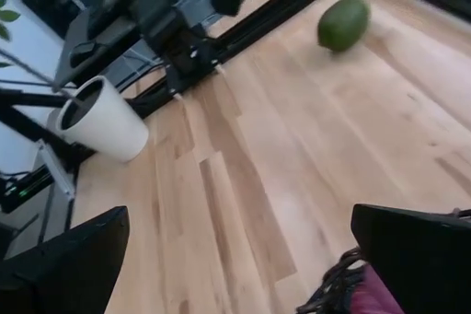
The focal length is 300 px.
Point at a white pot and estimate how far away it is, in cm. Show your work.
Position in the image: (109, 129)
Opposite edges: (84, 144), (126, 103)
Span in pixels = sqrt((126 - 84)^2 + (144 - 103)^2) = 59 px
Real span: about 11.1 cm
Distance = focal length * real span / span in pixels = 300 * 11.1 / 59 = 56.4 cm
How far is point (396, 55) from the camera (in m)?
0.40
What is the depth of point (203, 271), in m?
0.39
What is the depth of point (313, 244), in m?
0.33
